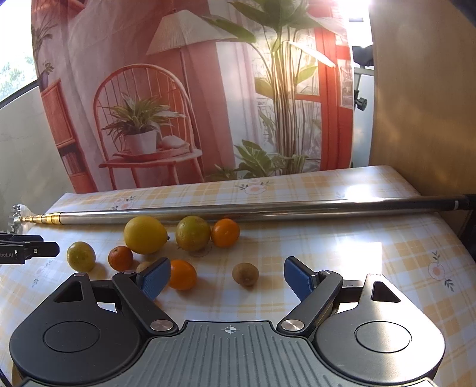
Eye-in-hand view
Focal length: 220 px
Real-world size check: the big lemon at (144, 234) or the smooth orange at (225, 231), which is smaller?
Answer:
smooth orange
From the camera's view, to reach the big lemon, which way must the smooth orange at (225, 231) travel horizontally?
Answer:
left
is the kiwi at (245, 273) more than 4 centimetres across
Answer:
No
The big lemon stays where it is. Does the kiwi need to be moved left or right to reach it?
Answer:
left
